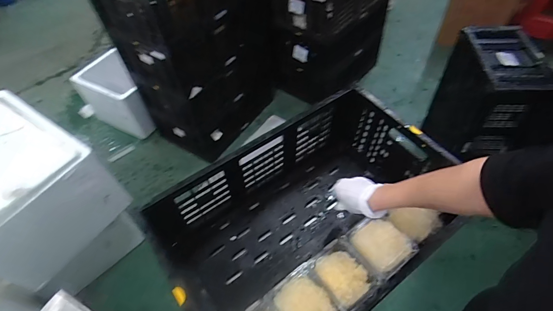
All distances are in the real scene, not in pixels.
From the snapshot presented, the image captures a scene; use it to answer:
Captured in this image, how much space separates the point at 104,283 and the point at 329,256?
106.3cm

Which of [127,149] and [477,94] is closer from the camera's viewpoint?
[477,94]

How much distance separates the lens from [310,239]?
0.79 metres

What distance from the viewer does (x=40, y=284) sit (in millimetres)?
999

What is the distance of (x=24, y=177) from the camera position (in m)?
0.95

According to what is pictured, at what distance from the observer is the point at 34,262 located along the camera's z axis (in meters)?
0.98

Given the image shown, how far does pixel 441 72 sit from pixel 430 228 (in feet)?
5.69

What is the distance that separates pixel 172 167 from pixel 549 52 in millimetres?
1712

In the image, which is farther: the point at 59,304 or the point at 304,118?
the point at 304,118

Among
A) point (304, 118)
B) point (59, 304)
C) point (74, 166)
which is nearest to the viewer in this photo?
point (59, 304)

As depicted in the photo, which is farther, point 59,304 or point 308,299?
point 308,299

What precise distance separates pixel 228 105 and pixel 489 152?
3.886ft

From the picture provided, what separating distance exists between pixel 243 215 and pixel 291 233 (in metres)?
0.13

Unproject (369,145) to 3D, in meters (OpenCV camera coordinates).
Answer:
(0.256, -0.027, 0.867)

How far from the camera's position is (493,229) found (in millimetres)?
1148

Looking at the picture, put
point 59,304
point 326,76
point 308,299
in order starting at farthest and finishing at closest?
point 326,76 > point 308,299 > point 59,304

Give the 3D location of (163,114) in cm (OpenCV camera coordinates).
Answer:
(-58.1, -21.1, 162.3)

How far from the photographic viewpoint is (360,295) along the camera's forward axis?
2.213ft

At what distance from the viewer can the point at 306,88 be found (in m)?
1.88

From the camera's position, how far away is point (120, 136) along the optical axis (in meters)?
1.93

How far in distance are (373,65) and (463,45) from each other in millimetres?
730

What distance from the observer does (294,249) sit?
0.77 meters

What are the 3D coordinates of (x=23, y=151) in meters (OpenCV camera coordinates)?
(-0.799, -0.012, 0.997)
